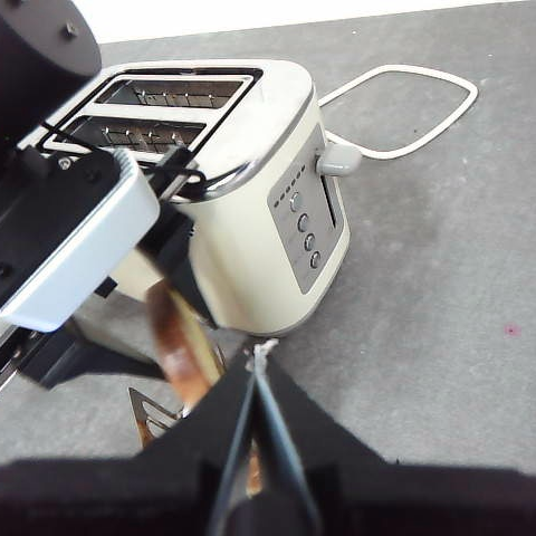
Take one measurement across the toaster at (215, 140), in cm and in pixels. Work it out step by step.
Real size ≈ 24.6 cm
Opposite edges: (150, 62), (331, 281)
Size in the image = sqrt((331 - 150)^2 + (281 - 62)^2) = 284 px
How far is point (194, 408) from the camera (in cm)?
9.7
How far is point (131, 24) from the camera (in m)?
0.991
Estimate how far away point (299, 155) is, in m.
0.344
